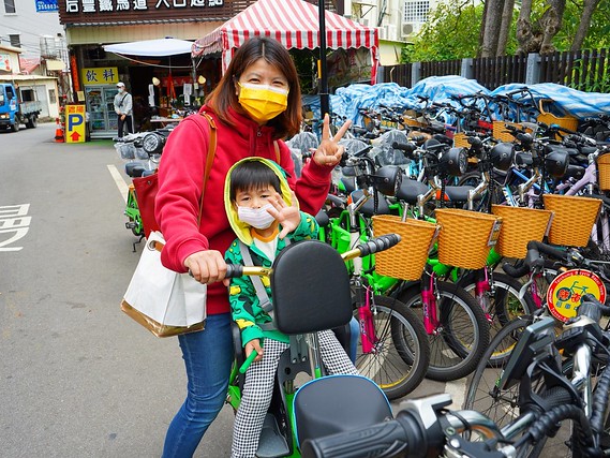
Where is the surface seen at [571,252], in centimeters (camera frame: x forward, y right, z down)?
(270, 129, 11)

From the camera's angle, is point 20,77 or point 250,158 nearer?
point 250,158

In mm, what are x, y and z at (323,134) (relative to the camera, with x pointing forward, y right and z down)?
(2361, 77, -399)

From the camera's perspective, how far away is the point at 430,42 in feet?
71.3

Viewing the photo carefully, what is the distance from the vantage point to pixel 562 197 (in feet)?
12.2

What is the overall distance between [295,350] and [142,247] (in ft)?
17.1

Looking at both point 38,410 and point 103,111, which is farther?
point 103,111

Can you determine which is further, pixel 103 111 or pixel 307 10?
pixel 103 111

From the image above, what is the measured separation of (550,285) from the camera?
112 inches

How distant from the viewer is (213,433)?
311 centimetres

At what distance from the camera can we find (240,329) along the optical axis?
6.78ft

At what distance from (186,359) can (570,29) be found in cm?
2084

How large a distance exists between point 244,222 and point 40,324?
336 cm

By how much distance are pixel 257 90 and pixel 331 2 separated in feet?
67.1

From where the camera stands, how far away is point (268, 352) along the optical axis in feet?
6.98

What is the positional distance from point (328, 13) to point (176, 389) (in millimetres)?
11517

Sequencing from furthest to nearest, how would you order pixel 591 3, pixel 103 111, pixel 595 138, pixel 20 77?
pixel 20 77
pixel 103 111
pixel 591 3
pixel 595 138

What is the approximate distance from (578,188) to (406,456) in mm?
4553

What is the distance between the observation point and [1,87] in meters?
25.5

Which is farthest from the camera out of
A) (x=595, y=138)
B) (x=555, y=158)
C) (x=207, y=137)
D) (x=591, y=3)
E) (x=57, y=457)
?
(x=591, y=3)

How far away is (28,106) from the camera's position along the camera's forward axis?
30.3 meters

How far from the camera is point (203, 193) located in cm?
205

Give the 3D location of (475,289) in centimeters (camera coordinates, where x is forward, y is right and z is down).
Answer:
(361, 110, 39)
